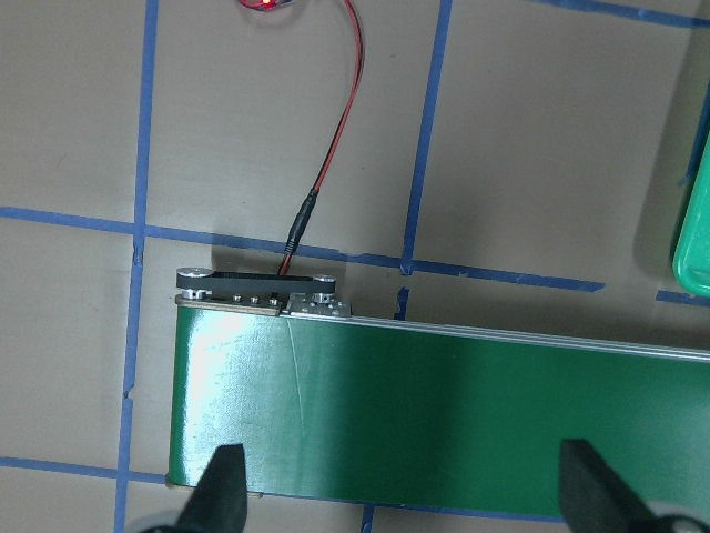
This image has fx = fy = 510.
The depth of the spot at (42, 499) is 19.5in.
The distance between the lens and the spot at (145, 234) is 17.9in.
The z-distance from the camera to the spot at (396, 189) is 17.9in.
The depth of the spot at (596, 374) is 16.2in.
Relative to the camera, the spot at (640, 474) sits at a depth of 16.9in.
